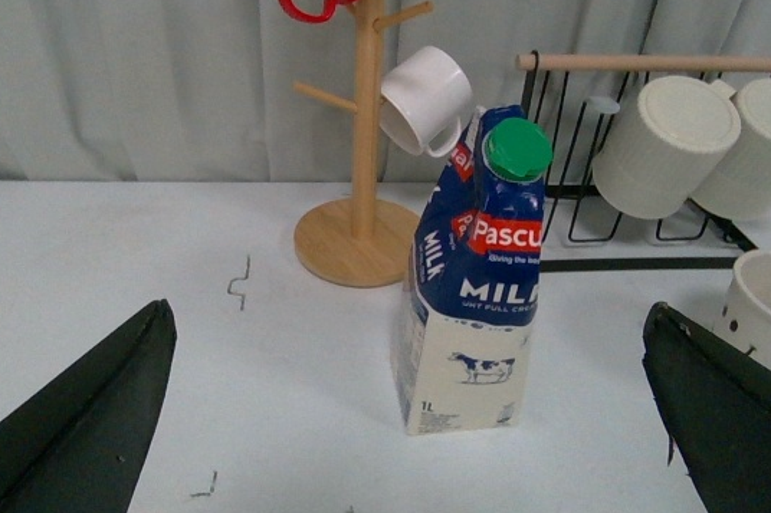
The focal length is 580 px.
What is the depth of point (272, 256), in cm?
52.5
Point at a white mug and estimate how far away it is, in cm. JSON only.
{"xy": [764, 316], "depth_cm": 34.5}
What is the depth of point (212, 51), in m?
0.525
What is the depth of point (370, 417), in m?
0.378
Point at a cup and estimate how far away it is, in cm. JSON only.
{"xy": [427, 96], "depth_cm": 46.3}
